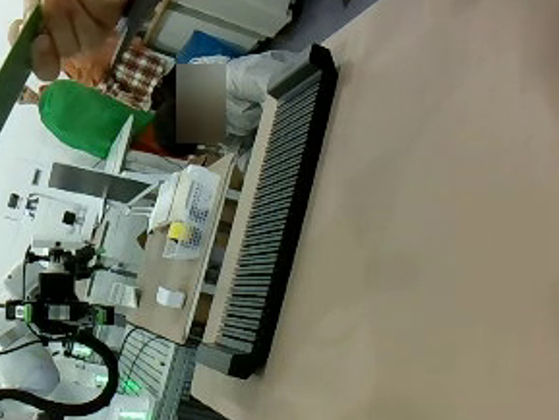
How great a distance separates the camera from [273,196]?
1.04 m

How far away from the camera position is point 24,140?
541.6 cm

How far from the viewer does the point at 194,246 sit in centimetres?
219.4

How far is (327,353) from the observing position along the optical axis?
762 mm

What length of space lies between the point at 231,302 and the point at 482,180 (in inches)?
21.79

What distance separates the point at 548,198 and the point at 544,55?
0.13m

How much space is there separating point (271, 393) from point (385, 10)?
0.52 m

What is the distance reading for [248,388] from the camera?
940 millimetres

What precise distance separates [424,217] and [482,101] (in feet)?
0.41

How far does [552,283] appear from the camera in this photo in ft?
1.54

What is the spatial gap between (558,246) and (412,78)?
1.121 ft

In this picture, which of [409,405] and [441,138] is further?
[441,138]

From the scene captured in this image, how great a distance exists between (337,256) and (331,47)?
384mm

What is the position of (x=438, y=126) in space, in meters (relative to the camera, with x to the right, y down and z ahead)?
(0.161, -0.085, 0.689)

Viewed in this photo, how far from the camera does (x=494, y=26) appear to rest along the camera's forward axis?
0.64 metres

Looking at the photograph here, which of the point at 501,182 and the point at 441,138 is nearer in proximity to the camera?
the point at 501,182

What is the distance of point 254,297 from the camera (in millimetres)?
965

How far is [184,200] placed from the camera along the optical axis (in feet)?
7.67

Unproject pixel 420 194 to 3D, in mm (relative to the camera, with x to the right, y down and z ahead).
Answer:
(141, -17, 684)

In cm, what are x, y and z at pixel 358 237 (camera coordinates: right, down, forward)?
(9.0, 3.0, 78.3)
